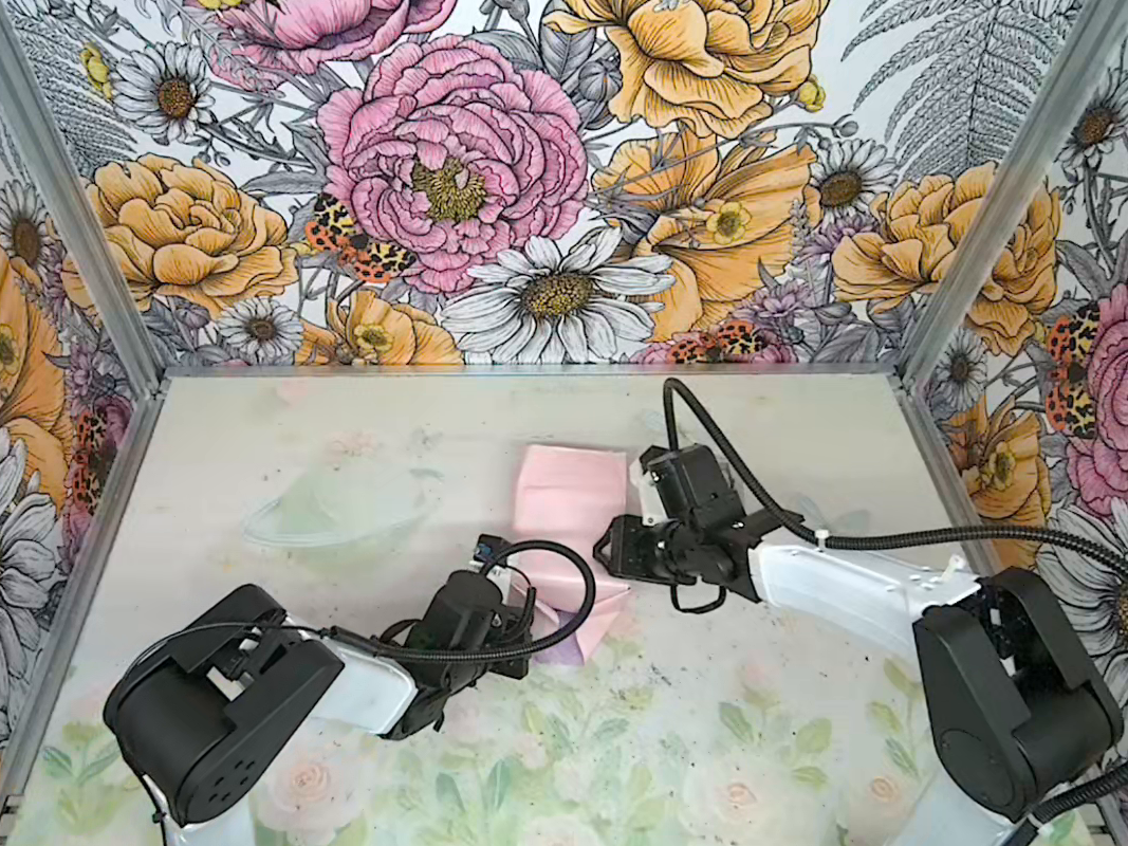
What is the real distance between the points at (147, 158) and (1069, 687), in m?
1.080
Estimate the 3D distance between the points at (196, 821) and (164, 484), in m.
0.719
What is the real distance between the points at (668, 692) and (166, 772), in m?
0.595
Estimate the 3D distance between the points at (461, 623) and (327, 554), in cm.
36.3
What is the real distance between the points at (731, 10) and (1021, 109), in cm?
39.6
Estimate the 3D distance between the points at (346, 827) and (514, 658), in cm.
24.0
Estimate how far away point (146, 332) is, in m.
1.228
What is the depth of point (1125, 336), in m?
0.870
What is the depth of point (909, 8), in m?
0.893
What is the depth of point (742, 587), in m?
0.692
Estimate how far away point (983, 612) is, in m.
0.526
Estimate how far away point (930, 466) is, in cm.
114.4
